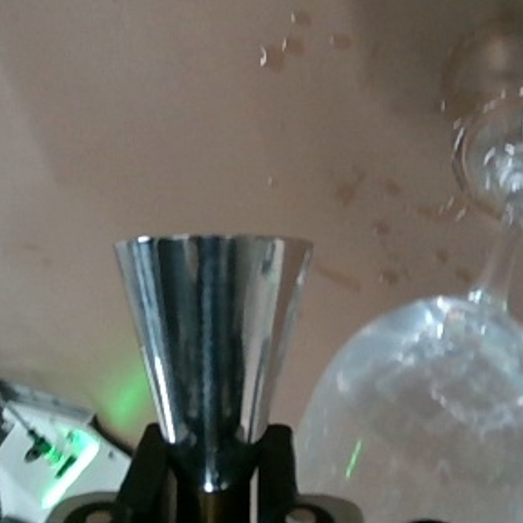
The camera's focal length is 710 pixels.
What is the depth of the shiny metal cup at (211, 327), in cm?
13.7
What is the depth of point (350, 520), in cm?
12.5
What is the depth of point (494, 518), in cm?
19.0
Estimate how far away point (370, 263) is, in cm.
38.3
